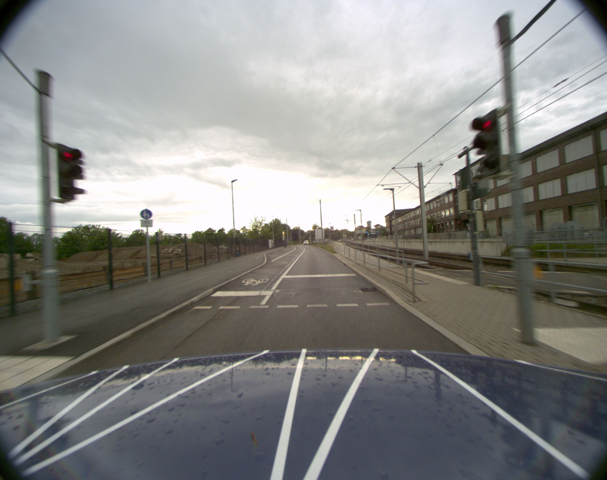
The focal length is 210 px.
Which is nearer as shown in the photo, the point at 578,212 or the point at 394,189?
the point at 394,189

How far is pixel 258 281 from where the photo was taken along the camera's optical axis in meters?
8.97

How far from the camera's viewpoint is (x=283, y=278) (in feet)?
31.6

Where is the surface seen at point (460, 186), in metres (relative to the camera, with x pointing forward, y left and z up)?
(6.83, -5.00, 1.79)

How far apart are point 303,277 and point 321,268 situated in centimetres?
307

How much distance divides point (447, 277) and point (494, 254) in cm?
994

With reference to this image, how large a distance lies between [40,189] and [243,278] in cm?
682

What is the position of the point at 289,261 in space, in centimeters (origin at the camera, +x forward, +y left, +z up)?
(1675, 117, -153)

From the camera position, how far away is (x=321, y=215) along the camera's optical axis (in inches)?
1763

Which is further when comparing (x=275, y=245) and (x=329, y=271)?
(x=275, y=245)

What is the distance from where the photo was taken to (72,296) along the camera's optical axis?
750 centimetres

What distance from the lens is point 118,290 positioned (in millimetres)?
7947

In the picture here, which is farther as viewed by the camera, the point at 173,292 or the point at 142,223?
the point at 142,223

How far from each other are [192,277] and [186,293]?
3492 mm

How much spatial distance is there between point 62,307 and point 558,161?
52.9 metres

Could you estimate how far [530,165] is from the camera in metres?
35.8

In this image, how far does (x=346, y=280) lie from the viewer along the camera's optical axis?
8390mm

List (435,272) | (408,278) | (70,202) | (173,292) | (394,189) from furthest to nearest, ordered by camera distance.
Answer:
1. (394,189)
2. (435,272)
3. (408,278)
4. (173,292)
5. (70,202)

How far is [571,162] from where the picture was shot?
98.0ft

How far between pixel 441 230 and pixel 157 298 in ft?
257

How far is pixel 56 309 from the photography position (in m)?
5.60

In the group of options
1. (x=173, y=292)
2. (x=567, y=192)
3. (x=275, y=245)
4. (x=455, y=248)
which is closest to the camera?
(x=173, y=292)

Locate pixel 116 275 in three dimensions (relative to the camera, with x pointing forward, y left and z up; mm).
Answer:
(11169, 9840, -1713)
